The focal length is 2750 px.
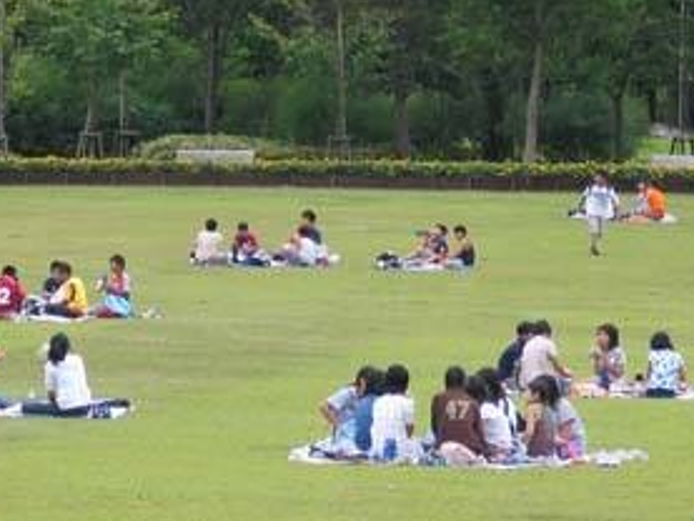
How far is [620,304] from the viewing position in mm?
43598

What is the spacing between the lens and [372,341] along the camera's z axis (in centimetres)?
3637

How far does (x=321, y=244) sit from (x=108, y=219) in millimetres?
10742

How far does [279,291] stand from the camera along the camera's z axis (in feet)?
145

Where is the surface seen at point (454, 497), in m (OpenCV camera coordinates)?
(0.86, 1.89, 22.07)

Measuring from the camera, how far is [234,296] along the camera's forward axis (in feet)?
142

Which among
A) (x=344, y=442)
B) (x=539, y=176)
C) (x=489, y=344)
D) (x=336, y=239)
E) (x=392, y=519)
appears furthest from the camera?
(x=539, y=176)

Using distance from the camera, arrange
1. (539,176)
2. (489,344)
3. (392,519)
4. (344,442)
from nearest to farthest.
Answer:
(392,519) < (344,442) < (489,344) < (539,176)

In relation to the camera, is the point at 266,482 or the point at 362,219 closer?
the point at 266,482

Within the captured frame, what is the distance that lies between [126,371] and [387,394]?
8634mm

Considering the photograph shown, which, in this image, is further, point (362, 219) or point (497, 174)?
point (497, 174)

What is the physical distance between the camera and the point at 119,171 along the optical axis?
72.4 meters

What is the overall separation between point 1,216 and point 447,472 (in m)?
38.3

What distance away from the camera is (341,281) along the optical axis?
152 feet

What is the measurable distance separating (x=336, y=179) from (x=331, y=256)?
73.2ft

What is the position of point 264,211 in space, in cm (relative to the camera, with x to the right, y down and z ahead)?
(-187, -111, 6245)

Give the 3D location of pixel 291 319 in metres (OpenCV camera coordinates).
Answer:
(-0.79, 0.84, 39.47)

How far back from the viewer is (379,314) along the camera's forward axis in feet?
133

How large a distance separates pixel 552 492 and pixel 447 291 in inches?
886

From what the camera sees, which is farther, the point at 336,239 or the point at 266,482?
the point at 336,239

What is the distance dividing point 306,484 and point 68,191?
1895 inches

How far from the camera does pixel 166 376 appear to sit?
105ft

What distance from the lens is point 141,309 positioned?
40.8 meters
